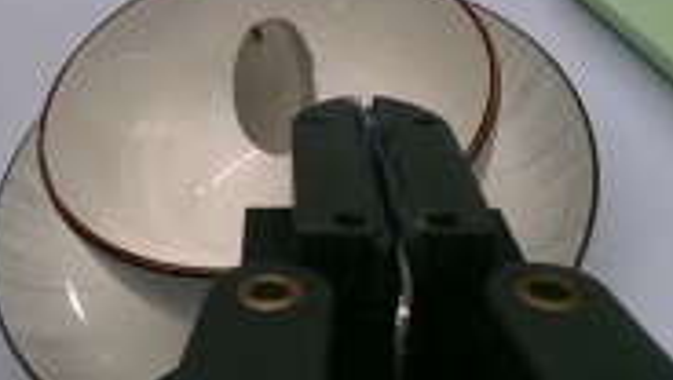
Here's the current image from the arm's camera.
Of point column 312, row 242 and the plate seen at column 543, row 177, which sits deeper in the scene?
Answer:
The farther one is the plate seen at column 543, row 177.
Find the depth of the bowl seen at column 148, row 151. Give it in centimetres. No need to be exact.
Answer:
Maybe 23 cm.
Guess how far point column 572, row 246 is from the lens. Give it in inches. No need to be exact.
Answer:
It's 8 in away.
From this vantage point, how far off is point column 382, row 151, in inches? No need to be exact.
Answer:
4 in or so.
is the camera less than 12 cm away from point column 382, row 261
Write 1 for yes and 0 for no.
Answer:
1
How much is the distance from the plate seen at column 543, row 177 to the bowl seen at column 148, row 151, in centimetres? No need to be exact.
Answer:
Roughly 11 cm in a straight line.
